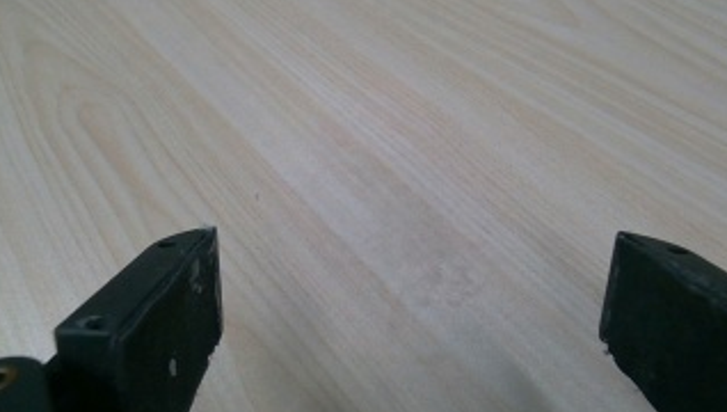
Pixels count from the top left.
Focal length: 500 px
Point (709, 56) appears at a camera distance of 179 millimetres.
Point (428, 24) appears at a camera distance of 196 millimetres.
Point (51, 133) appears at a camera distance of 170 millimetres.
